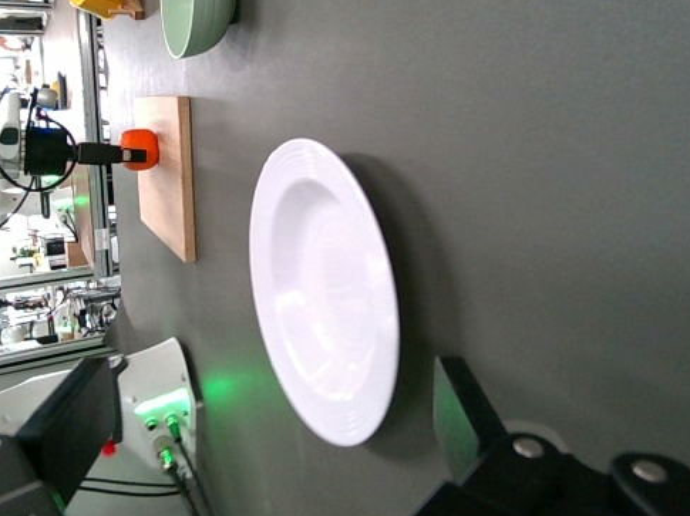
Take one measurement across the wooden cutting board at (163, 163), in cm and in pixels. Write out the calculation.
Physical size ≈ 24.0 cm
Edge pixels: (161, 98), (167, 247)
Size in pixels = √((167 - 161)² + (247 - 98)²) = 149 px
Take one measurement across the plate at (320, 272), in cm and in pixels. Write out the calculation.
Physical size ≈ 21.4 cm
Edge pixels: (292, 141), (357, 444)
Size in pixels = √((357 - 292)² + (444 - 141)²) = 310 px
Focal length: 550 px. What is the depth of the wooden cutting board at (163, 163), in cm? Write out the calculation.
Distance = focal length × physical size / size in pixels = 550 × 24.0 / 149 = 88.6 cm
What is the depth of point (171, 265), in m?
0.937
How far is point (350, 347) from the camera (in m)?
0.401
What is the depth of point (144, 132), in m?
0.909
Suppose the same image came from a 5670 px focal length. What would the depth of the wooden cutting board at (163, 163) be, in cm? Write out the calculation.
Distance = focal length × physical size / size in pixels = 5670 × 24.0 / 149 = 913.3 cm
